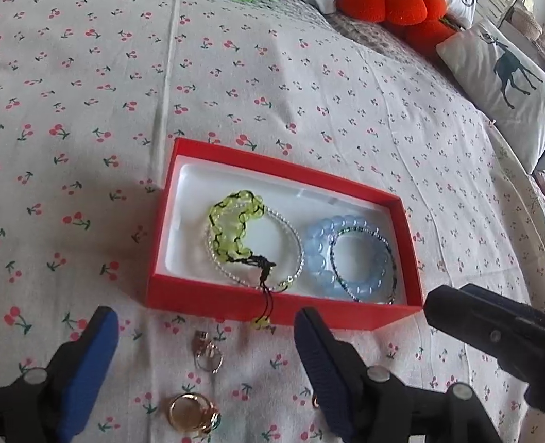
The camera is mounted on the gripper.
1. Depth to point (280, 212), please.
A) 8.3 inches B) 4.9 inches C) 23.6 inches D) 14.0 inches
A)
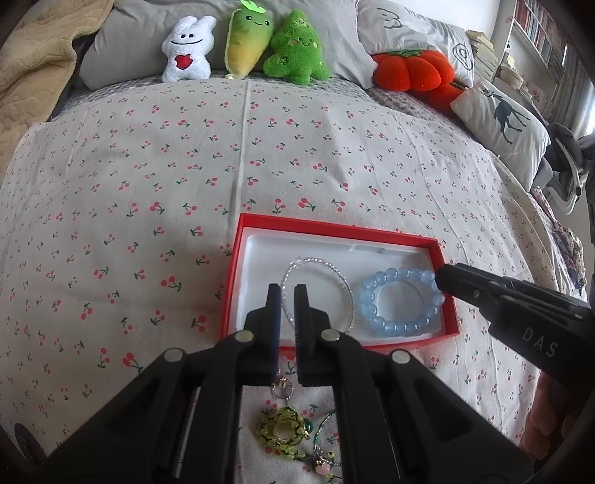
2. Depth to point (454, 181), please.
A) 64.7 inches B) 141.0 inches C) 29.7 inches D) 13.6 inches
D)
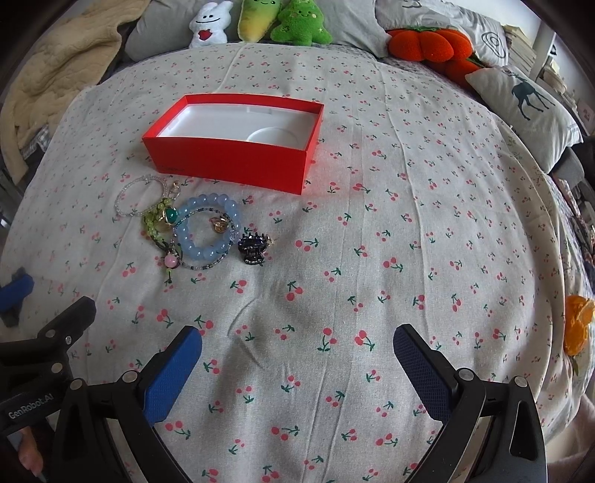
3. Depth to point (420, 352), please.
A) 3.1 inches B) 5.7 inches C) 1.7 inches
A)
